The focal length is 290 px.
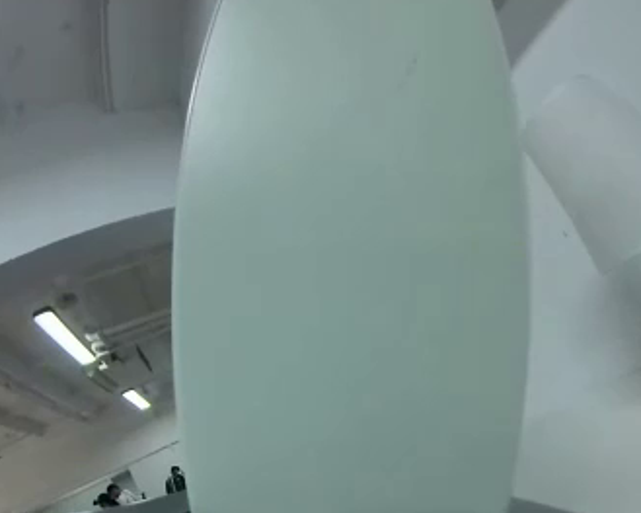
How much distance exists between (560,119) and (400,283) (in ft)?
1.088

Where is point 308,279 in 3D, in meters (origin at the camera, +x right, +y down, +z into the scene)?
(-0.002, 0.004, 0.056)

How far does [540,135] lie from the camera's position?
0.269 m

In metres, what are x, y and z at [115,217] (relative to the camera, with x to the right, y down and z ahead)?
(-0.917, -0.217, 1.256)

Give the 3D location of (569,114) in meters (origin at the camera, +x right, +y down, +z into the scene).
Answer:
(0.239, -0.162, 0.240)

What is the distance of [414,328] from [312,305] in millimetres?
20

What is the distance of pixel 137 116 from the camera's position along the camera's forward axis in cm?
172.7

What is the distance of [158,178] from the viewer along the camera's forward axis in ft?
4.773

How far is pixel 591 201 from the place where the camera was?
228 mm

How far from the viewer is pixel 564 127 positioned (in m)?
0.244

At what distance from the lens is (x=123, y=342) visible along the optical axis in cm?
296.5

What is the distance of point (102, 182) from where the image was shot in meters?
1.353

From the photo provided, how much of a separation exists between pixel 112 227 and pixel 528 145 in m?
1.508

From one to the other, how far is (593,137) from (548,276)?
338 mm

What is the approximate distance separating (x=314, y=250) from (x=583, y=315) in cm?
60.4

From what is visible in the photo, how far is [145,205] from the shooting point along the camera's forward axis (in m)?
1.332

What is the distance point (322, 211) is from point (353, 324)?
0.89 inches

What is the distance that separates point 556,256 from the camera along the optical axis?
0.453 metres
